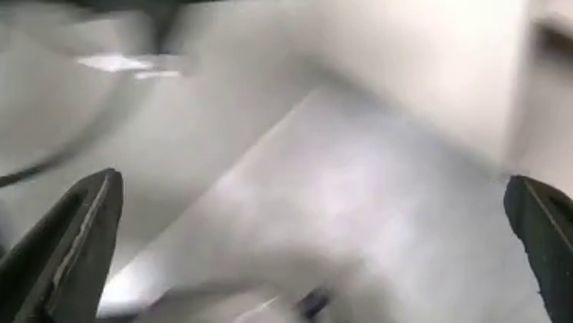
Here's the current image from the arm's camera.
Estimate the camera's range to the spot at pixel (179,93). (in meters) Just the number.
0.845
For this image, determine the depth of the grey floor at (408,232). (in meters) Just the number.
0.834
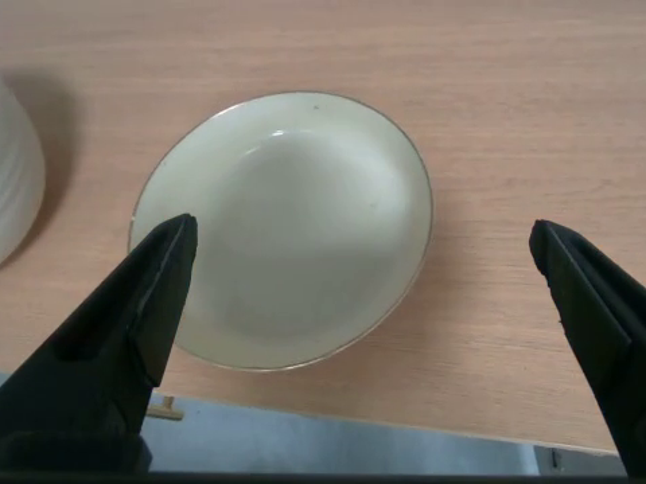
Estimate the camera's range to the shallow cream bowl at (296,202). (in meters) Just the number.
0.228
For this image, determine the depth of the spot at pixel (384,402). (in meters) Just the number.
0.175
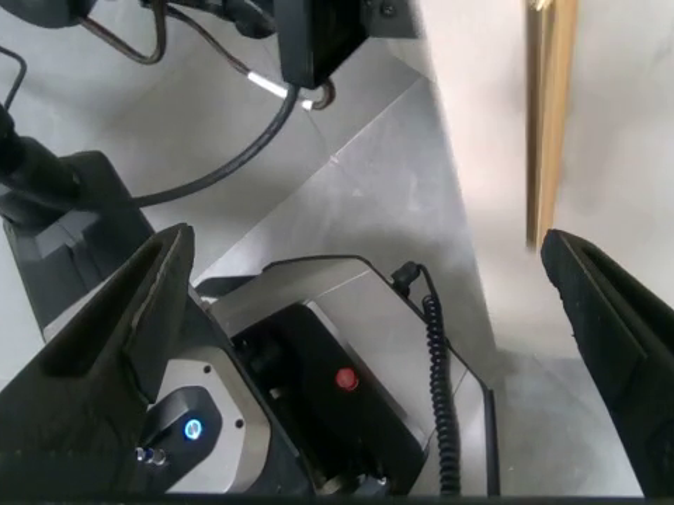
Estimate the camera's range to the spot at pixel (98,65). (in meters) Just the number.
0.629
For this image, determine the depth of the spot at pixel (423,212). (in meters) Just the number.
0.861
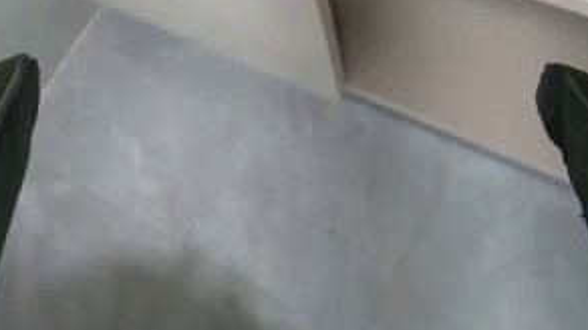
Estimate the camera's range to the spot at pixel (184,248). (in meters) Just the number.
0.826
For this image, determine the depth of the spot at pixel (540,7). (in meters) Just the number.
0.702
